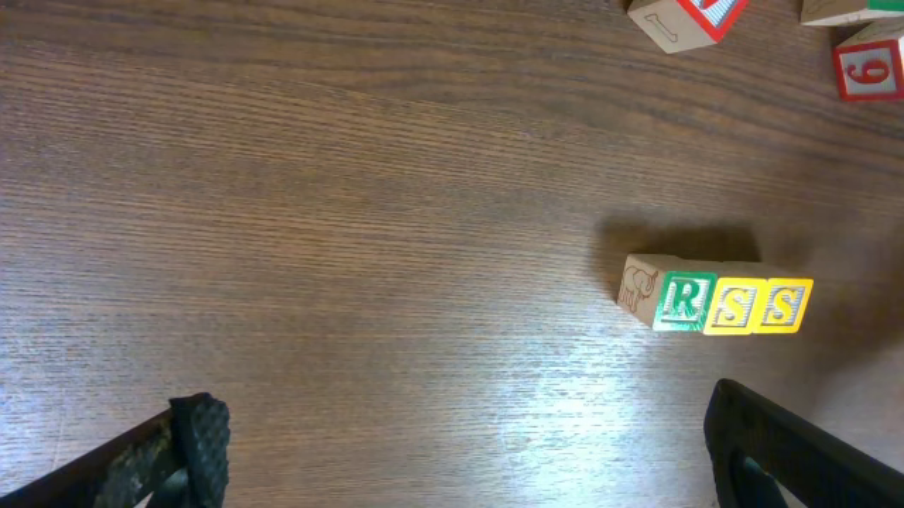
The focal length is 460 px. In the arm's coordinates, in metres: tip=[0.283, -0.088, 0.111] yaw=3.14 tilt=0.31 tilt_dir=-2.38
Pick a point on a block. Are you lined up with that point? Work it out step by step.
Block: pixel (867, 54)
Going straight down, the gripper lands at: (389, 264)
Gap right in the image: about 0.237 m
Gap up in the image: about 0.100 m
Image right, in the arm's axes = (cos(yaw), sin(yaw)) = (cos(3.14), sin(3.14)) = (-1.000, 0.002)
Image up, in the arm's axes = (-sin(yaw), cos(yaw)) = (-0.002, -1.000)
Move = gap right * image right + gap up * image up = 0.237 * (-1.000, 0.002) + 0.100 * (-0.002, -1.000) = (-0.237, -0.100) m
New position = tip + move = (0.283, -0.088) + (-0.237, -0.100) = (0.046, -0.188) m
Length of the move = sqrt((-0.237)^2 + (-0.100)^2) = 0.257 m
Lined up (within 0.02 m)? 0.257 >= 0.02, so no
